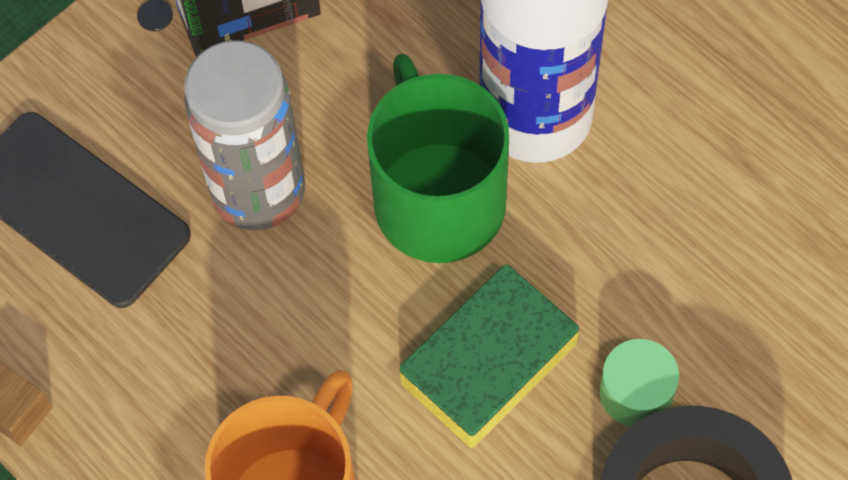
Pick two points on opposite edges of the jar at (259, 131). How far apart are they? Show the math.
Real size ≈ 6.1 cm
Edge pixels: (196, 147), (294, 123)
Apparent size = √((294 − 196)² + (147 − 123)²) = 101 px
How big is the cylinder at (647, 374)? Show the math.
Real size ≈ 5.1 cm
Edge pixels: (600, 397), (675, 361)
Apparent size = √((675 − 600)² + (397 − 361)²) = 83 px
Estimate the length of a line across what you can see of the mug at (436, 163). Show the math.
Real size ≈ 12.4 cm
Edge pixels: (432, 262), (441, 74)
Apparent size = √((441 − 432)² + (262 − 74)²) = 188 px
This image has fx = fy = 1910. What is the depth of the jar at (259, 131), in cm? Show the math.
Distance from the camera = focal length × real size ÷ apparent size = 1910 × 6.1 ÷ 101 = 115.4 cm
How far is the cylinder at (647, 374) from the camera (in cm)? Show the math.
Distance from the camera = focal length × real size ÷ apparent size = 1910 × 5.1 ÷ 83 = 117.4 cm
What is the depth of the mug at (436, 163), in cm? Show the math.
Distance from the camera = focal length × real size ÷ apparent size = 1910 × 12.4 ÷ 188 = 126.0 cm
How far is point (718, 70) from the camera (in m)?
1.29
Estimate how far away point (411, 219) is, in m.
1.18
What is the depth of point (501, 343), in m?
1.18
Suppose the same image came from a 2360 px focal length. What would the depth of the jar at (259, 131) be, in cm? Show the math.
Distance from the camera = focal length × real size ÷ apparent size = 2360 × 6.1 ÷ 101 = 142.5 cm
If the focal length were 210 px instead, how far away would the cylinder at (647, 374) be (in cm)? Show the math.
Distance from the camera = focal length × real size ÷ apparent size = 210 × 5.1 ÷ 83 = 12.9 cm
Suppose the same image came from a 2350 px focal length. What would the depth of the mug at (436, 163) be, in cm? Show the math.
Distance from the camera = focal length × real size ÷ apparent size = 2350 × 12.4 ÷ 188 = 155.0 cm
